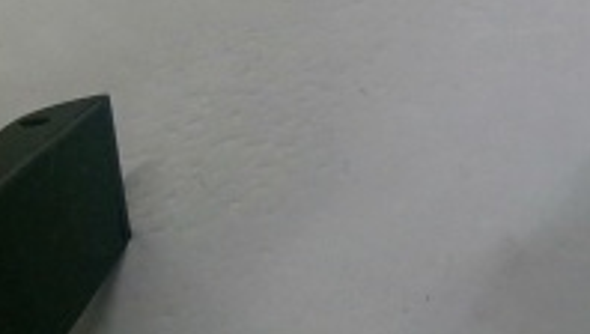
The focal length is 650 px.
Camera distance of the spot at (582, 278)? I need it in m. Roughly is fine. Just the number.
0.09
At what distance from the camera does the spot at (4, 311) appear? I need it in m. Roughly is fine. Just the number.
0.07
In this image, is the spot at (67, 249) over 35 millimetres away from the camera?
Yes.
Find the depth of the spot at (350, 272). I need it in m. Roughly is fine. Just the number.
0.10
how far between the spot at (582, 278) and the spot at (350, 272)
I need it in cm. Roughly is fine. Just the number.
3
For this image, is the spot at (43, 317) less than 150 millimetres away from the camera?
Yes.
